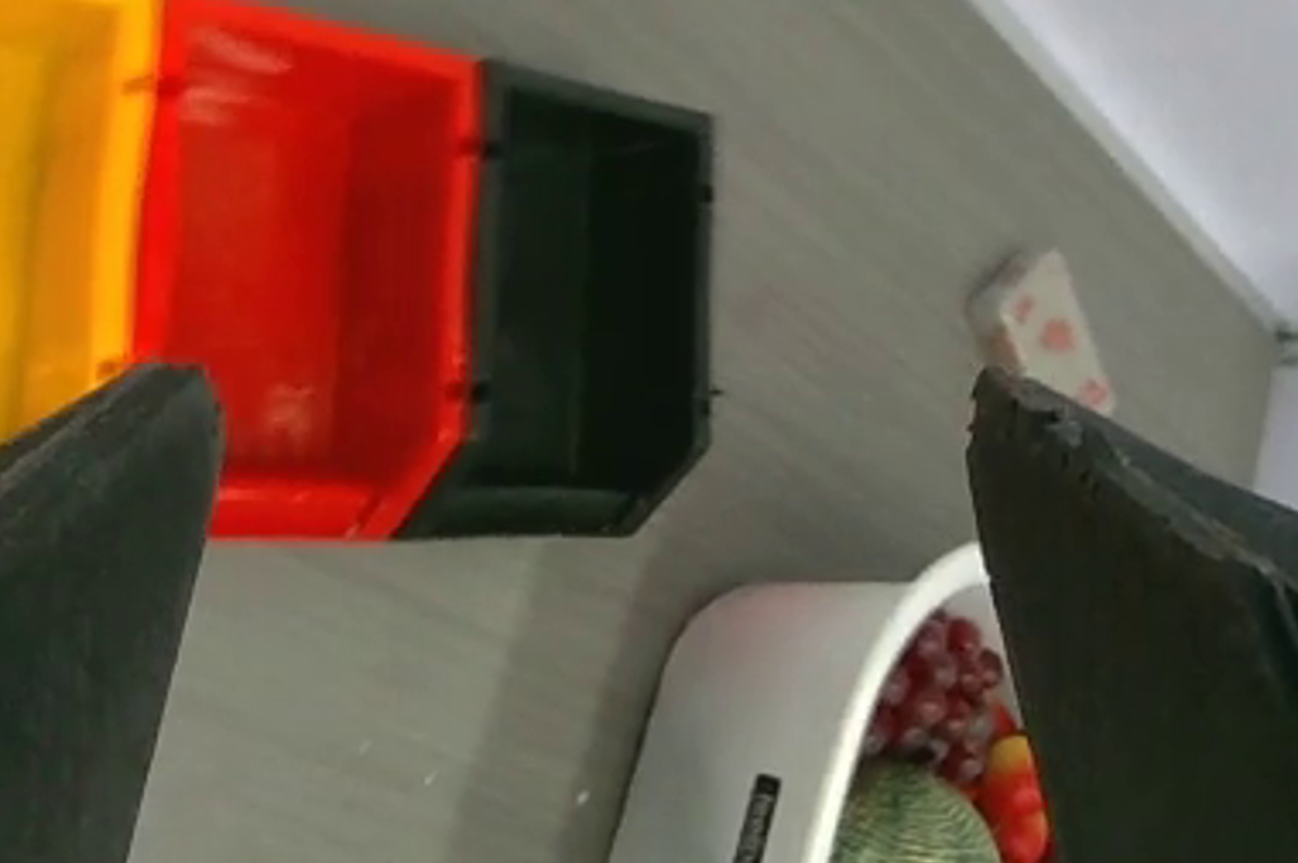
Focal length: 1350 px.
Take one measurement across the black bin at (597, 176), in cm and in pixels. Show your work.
True span ≈ 17.8 cm
Opposite edges: (545, 531), (624, 96)
Span in pixels = sqrt((624 - 545)^2 + (531 - 96)^2) = 442 px
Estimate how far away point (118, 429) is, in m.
0.12
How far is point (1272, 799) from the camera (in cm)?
8.3
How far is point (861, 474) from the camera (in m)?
0.72
